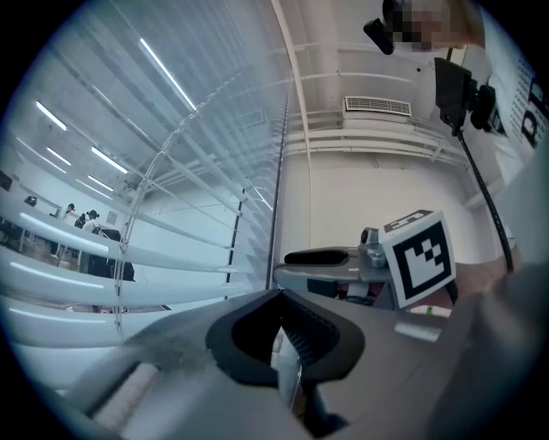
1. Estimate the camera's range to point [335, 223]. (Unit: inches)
From the lens, point [335, 223] is about 52.4 inches away.
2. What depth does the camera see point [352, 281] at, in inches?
Point [352, 281] appears at a camera distance of 4.0 inches.
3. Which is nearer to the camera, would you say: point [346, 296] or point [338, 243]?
Measured from the camera, the closer of point [346, 296] and point [338, 243] is point [346, 296].
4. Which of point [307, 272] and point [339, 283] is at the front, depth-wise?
When point [307, 272] and point [339, 283] are compared by distance to the camera, the closer is point [339, 283].
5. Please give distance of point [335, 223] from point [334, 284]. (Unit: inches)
The actual distance between point [335, 223] and point [334, 284] is close to 53.4 inches.
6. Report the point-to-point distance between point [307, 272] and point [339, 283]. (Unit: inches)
The segment joining point [307, 272] and point [339, 283] has a length of 1.3 inches.
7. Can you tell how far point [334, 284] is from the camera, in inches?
Point [334, 284] has a depth from the camera of 4.3 inches.
